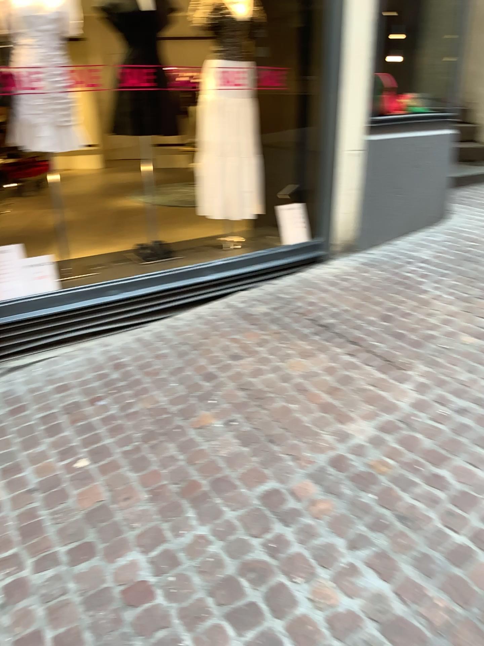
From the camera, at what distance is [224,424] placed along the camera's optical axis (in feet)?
7.88

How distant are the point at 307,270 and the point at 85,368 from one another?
5.92 ft

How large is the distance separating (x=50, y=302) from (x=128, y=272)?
23.8 inches

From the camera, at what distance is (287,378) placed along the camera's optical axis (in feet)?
8.79

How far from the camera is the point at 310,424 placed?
2346mm

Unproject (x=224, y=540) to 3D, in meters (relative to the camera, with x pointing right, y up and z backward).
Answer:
(-0.06, -0.76, -1.82)

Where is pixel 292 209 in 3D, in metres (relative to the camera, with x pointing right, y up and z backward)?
(0.39, 0.80, -4.02)

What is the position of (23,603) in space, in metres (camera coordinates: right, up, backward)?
(-0.68, -0.89, -1.66)

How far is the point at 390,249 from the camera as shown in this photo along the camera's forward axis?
418 cm

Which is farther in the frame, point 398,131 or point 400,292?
point 398,131

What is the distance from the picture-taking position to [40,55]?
2.87 meters

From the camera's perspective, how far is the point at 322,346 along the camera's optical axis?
2.93m

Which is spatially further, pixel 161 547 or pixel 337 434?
pixel 337 434

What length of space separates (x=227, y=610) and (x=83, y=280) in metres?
2.31

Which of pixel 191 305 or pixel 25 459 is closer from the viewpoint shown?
pixel 25 459

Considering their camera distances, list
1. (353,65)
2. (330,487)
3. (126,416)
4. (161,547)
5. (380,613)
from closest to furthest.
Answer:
(380,613) → (161,547) → (330,487) → (126,416) → (353,65)

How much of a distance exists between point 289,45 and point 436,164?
1585 millimetres

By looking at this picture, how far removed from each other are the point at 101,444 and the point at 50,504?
0.36 m

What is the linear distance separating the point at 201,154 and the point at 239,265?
0.80m

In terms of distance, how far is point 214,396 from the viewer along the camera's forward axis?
2.60 meters

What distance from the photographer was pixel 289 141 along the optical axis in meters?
4.16

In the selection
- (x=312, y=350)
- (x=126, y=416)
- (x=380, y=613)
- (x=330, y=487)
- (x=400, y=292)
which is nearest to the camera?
(x=380, y=613)

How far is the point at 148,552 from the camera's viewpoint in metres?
1.79
